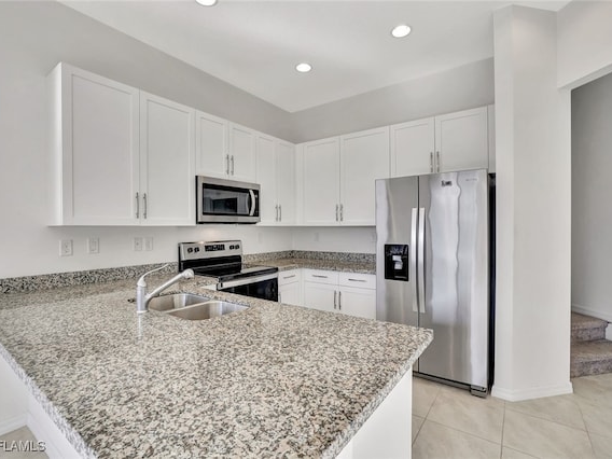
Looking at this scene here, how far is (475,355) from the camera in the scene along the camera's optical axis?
225 cm

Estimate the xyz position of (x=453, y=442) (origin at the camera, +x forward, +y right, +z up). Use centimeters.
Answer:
(178, 87, -125)

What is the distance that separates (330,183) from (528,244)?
2.01 metres

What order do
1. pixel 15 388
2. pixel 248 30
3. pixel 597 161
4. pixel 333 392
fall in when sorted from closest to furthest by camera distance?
pixel 333 392 → pixel 15 388 → pixel 248 30 → pixel 597 161

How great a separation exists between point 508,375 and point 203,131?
10.2 feet

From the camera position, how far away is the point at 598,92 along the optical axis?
2968mm

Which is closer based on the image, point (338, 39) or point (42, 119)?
point (42, 119)

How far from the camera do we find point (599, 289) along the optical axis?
2.99 meters

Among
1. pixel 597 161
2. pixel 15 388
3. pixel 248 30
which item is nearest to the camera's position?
pixel 15 388

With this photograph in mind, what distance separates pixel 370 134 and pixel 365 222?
3.10ft

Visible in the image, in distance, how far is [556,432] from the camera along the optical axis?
1.82 metres

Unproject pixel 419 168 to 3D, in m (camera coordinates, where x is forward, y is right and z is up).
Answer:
(2.96, 1.11, 0.59)

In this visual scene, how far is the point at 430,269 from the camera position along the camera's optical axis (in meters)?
2.41

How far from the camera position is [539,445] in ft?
5.64

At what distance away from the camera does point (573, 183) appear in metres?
3.21

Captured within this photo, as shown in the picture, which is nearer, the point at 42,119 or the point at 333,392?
the point at 333,392

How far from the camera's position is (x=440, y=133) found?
9.31 ft

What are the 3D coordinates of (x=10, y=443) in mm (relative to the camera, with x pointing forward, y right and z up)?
(1878, -1748, -1267)

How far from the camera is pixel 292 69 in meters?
3.15

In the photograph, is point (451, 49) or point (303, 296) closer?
point (451, 49)

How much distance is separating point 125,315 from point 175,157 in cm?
147

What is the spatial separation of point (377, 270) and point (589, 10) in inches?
91.3

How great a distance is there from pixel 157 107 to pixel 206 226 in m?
1.21
